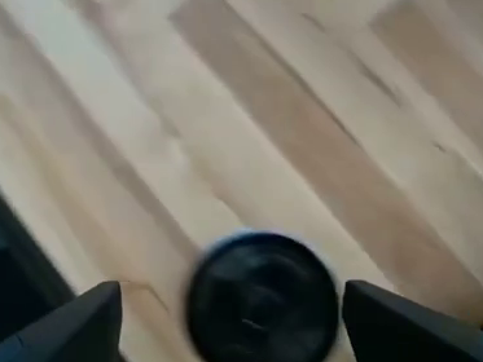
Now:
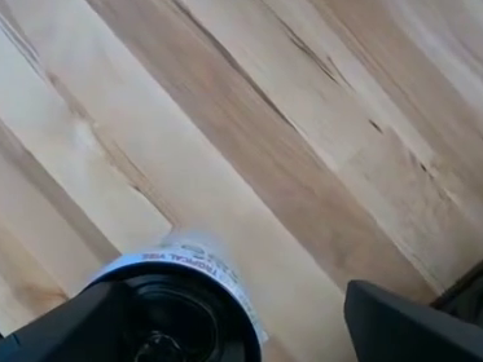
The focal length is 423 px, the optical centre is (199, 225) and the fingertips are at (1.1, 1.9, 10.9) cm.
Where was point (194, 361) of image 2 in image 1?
[284, 315]
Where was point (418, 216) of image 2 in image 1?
[480, 230]
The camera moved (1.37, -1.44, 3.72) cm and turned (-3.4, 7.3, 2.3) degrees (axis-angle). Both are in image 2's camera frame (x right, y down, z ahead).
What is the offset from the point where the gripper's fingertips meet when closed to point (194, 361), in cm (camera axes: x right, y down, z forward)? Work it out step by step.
Same point in image 1: (284, 315)
Lens distortion: small
With the camera's turn undone = (284, 315) rotated by (3.4, -7.3, -2.3) degrees = (231, 285)
Shift in y = 285 - 361 = -76 px
Pixels from centre = 285 - 225 = 60 px
Depth = (focal length × move down - pixels from centre × move ahead) / shift = (423 × (-1.44) - 60 × 3.72) / (-76) = (-609.12 - 223.2) / (-76) = -832.32 / (-76) = 11.0 cm
Right of the camera = (x - centre x) × depth / focal length = (194 - 199) × 11.0 / 423 = -0.1 cm
Down from the camera = (y - centre y) × depth / focal length = (361 - 225) × 11.0 / 423 = 3.5 cm
Offset = (right, down, depth) - fingertips = (-0.1, 3.5, 11.0) - (1.1, 1.9, 10.9) = (-1.2, 1.6, 0.1) cm
Is that point where the fingertips would close? maybe
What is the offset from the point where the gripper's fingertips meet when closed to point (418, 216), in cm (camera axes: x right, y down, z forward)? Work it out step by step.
Same point in image 1: (480, 230)
Lens distortion: small
With the camera's turn undone = (480, 230) rotated by (3.4, -7.3, -2.3) degrees = (408, 196)
Shift in y = 196 - 216 = -20 px
Pixels from centre = 196 - 225 = -29 px
Depth = (focal length × move down - pixels from centre × move ahead) / shift = (423 × (-1.44) - (-29) × 3.72) / (-20) = (-609.12 - (-107.88)) / (-20) = -501.24 / (-20) = 25.1 cm
Right of the camera = (x - centre x) × depth / focal length = (418 - 199) × 25.1 / 423 = 13.0 cm
Down from the camera = (y - centre y) × depth / focal length = (216 - 225) × 25.1 / 423 = -0.5 cm
Offset = (right, down, depth) - fingertips = (13.0, -0.5, 25.1) - (1.1, 1.9, 10.9) = (11.9, -2.4, 14.2) cm
Is that point where the fingertips would close? no
